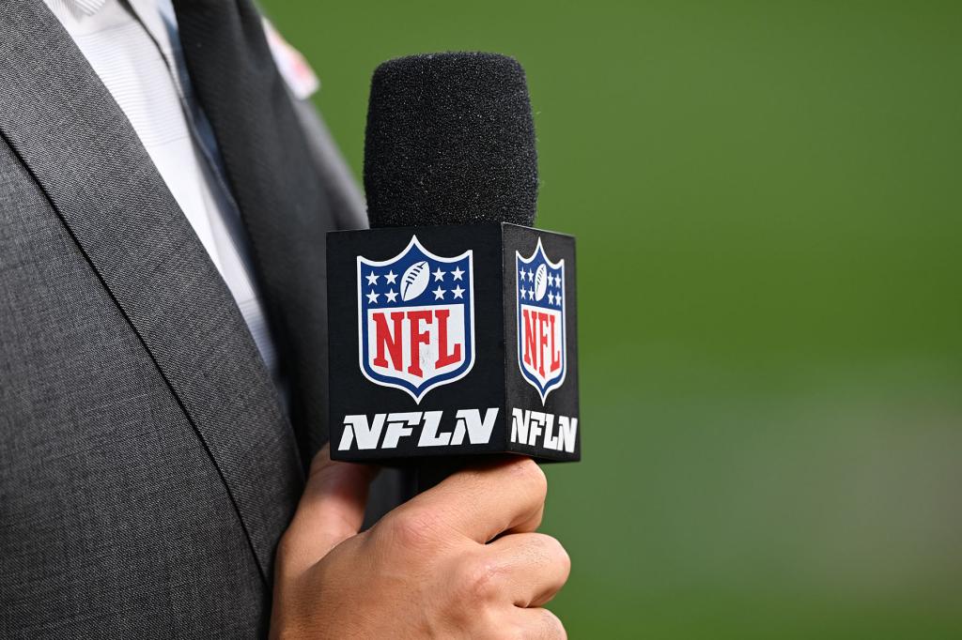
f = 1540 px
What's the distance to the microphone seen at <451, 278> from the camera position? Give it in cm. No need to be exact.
51
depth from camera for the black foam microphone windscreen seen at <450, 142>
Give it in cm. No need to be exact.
53
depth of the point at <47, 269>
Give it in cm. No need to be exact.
51
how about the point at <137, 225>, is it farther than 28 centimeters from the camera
yes
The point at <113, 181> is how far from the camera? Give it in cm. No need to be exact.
53
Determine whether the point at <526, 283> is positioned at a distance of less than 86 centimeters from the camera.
yes
